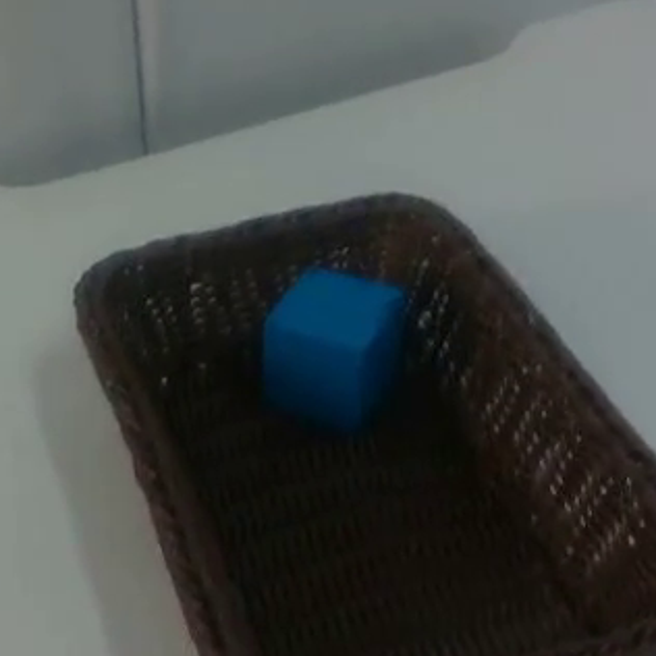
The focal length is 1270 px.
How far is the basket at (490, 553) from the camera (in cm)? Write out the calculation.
Physical span ~ 19.4 cm
Edges: (161, 541), (594, 384)
Span in the image = sqrt((594 - 161)**2 + (541 - 384)**2) = 461 px
Distance from the camera = focal length * physical span / span in the image = 1270 * 19.4 / 461 = 53.4 cm
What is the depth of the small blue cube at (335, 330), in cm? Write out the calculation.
Physical span ~ 7.0 cm
Edges: (313, 421), (350, 274)
Span in the image = sqrt((350 - 313)**2 + (421 - 274)**2) = 152 px
Distance from the camera = focal length * physical span / span in the image = 1270 * 7.0 / 152 = 58.5 cm
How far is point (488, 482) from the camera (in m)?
0.57
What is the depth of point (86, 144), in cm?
82.0
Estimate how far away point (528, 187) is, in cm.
75.9
